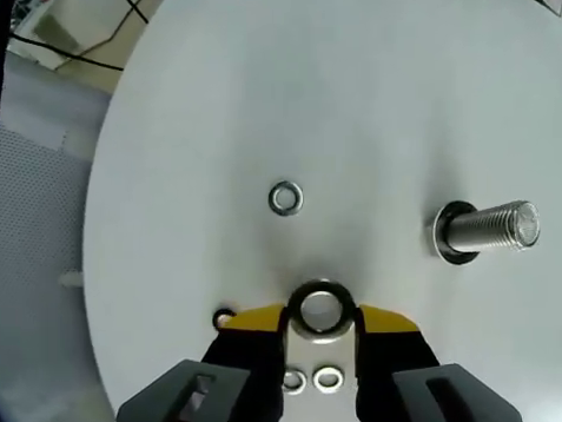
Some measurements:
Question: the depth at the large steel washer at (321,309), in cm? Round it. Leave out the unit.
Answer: 13

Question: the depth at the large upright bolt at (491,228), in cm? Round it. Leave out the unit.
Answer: 7

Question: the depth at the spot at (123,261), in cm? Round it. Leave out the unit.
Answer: 15

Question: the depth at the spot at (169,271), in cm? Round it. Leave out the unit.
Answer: 14

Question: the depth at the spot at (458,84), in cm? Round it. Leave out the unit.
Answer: 13

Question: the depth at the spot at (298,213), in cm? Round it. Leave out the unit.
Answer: 13

